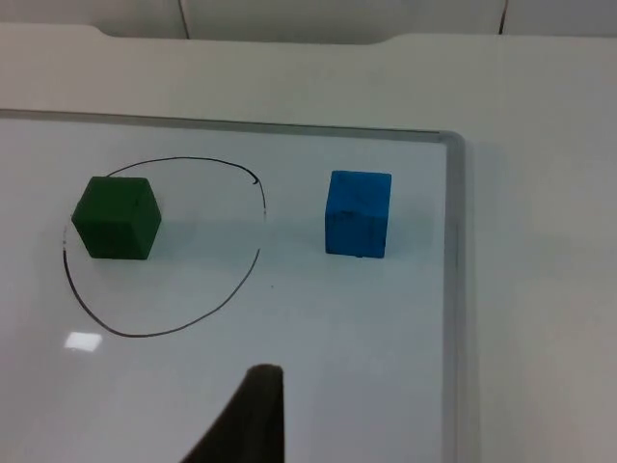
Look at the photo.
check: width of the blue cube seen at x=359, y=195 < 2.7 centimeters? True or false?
false
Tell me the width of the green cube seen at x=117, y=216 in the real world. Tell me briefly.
Looks like 7.3 centimeters.
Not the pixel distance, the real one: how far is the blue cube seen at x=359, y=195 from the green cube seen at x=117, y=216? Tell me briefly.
My estimate is 18.8 centimeters.
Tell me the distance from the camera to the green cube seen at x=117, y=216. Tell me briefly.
45.6 centimeters or so.
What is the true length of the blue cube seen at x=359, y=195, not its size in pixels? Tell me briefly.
That's around 6.7 centimeters.
